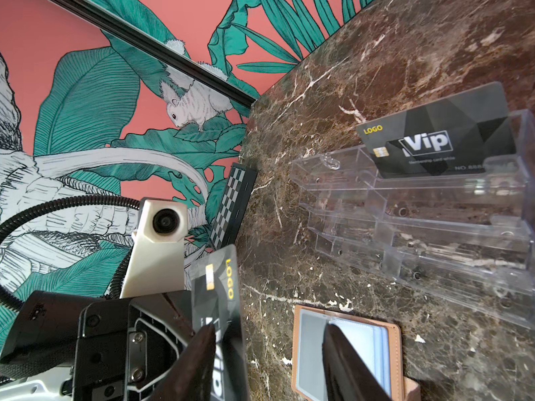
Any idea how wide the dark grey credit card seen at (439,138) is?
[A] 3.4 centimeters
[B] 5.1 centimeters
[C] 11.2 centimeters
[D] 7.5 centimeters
B
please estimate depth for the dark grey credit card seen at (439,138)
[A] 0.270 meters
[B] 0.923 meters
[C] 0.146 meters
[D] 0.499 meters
C
